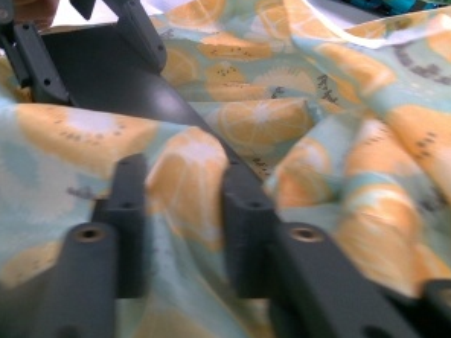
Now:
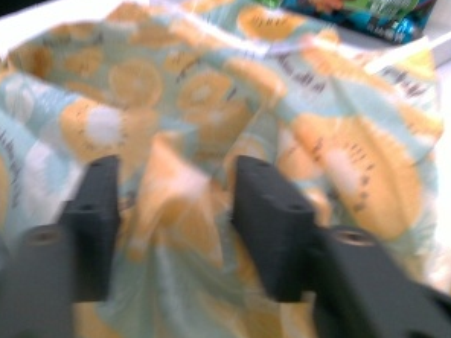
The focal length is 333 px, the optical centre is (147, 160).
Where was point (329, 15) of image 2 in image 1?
[363, 0]
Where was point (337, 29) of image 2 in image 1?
[370, 16]
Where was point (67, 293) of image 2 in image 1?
on the gripper
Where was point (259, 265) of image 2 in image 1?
on the gripper
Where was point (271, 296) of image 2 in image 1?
on the gripper
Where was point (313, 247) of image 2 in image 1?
on the gripper
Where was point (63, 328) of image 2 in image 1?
on the gripper
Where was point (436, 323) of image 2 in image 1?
on the gripper
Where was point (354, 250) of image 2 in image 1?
on the gripper
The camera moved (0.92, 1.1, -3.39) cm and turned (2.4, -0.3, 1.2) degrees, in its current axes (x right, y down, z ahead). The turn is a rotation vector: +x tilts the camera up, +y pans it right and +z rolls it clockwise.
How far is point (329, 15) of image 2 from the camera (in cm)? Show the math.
Same point in image 1: (363, 0)
Lens distortion: small
Corrected for the turn = (363, 0) rotated by (-2.4, 0.3, -1.2) degrees = (358, 12)
Disparity in x = 358 - 329 = 29 px
Pixels from centre = 358 - 147 = 211 px
Depth = (focal length * move right - pixels from centre * move ahead) / disparity = (333 * 0.92 - 211 * (-3.39)) / 29 = (306.36 - (-715.29)) / 29 = 1021.65 / 29 = 35.2 cm
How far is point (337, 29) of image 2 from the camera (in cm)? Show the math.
Same point in image 1: (370, 16)
Lens distortion: small
Corrected for the turn = (370, 16) rotated by (-2.4, 0.3, -1.2) degrees = (366, 27)
Disparity in x = 366 - 337 = 29 px
Pixels from centre = 366 - 147 = 219 px
Depth = (focal length * move right - pixels from centre * move ahead) / disparity = (333 * 0.92 - 219 * (-3.39)) / 29 = (306.36 - (-742.41)) / 29 = 1048.77 / 29 = 36.2 cm
